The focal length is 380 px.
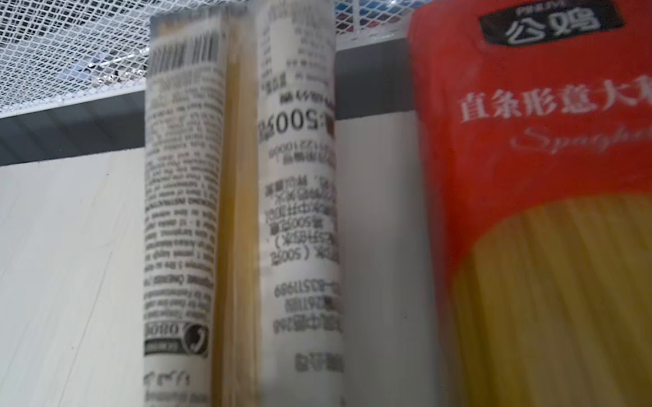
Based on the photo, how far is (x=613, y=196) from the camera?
0.380ft

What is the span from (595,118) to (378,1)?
4.70 inches

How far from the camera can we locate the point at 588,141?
127 millimetres

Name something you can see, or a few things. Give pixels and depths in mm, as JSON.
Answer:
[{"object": "red-topped spaghetti bag", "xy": [594, 259], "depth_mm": 107}]

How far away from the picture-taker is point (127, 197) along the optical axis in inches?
7.27

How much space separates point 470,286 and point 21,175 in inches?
10.12

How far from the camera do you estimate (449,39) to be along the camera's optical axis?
165 mm

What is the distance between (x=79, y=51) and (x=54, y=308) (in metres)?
0.156

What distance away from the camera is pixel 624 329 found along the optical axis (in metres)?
0.097

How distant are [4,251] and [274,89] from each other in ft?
0.642

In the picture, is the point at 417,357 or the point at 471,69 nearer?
the point at 417,357

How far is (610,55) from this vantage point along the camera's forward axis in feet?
0.477

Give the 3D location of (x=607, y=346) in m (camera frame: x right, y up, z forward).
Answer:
(0.059, -0.030, 0.095)

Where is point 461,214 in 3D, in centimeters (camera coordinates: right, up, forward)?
(3.8, -0.4, 12.4)

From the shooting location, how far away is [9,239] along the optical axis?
7.08 inches

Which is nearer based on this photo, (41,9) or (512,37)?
(512,37)

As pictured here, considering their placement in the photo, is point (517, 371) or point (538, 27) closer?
point (517, 371)

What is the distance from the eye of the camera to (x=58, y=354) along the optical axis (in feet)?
0.454
